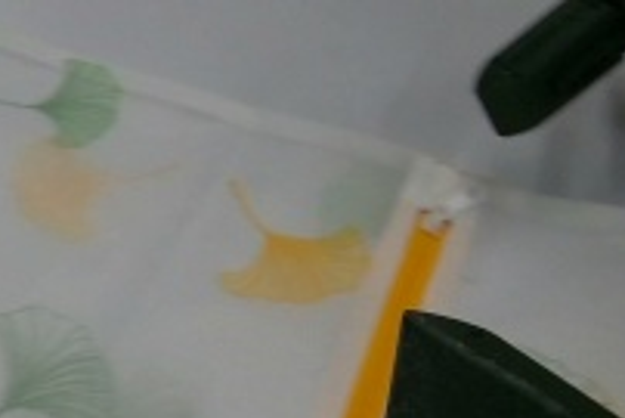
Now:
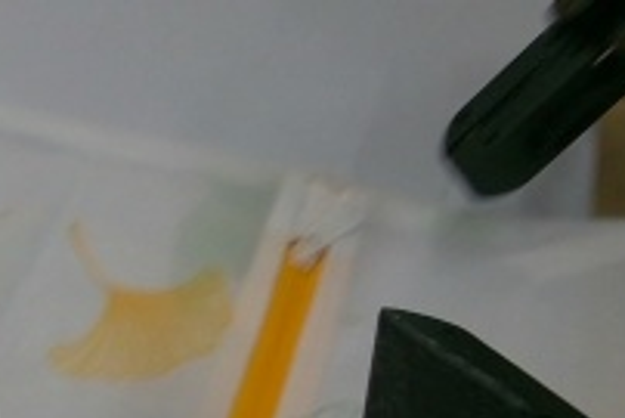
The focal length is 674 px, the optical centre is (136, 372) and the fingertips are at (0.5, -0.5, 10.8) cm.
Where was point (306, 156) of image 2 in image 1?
[432, 141]
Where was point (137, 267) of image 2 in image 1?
[289, 218]
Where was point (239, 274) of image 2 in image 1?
[376, 232]
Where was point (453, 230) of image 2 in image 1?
[560, 214]
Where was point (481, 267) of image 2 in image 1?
[585, 248]
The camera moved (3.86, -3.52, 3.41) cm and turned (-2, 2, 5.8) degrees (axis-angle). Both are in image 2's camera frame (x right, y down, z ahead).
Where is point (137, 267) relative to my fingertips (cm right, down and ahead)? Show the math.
Match in image 1: (289, 218)
Lens distortion: small
Corrected for the turn = (289, 218) rotated by (2, -2, -5.8) degrees = (248, 181)
Shift in x = 248 − 137 = 111 px
Pixels from centre = 248 − 136 = 112 px
Depth = (focal length × move right − pixels from centre × move ahead) / shift = (674 × 3.86 − 112 × 3.41) / 111 = (2601.64 − 381.92) / 111 = 2219.72 / 111 = 20.0 cm
Right of the camera = (x − centre x) × depth / focal length = (137 − 136) × 20.0 / 674 = 0.0 cm
Down from the camera = (y − centre y) × depth / focal length = (267 − 372) × 20.0 / 674 = -3.1 cm
Offset = (right, down, depth) − fingertips = (0.0, -3.1, 20.0) − (0.5, -0.5, 10.8) = (-0.5, -2.6, 9.2) cm
Between the fingers? no
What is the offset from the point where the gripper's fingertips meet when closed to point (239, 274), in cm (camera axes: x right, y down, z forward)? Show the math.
Match in image 1: (376, 232)
Lens distortion: small
Corrected for the turn = (376, 232) rotated by (2, -2, -5.8) degrees = (335, 187)
Shift in x = 335 − 239 = 96 px
Pixels from centre = 335 − 136 = 199 px
Depth = (focal length × move right − pixels from centre × move ahead) / shift = (674 × 3.86 − 199 × 3.41) / 96 = (2601.64 − 678.59) / 96 = 1923.05 / 96 = 20.0 cm
Right of the camera = (x − centre x) × depth / focal length = (239 − 136) × 20.0 / 674 = 3.1 cm
Down from the camera = (y − centre y) × depth / focal length = (274 − 372) × 20.0 / 674 = -2.9 cm
Offset = (right, down, depth) − fingertips = (3.1, -2.9, 20.0) − (0.5, -0.5, 10.8) = (2.6, -2.4, 9.2) cm
Between the fingers? no
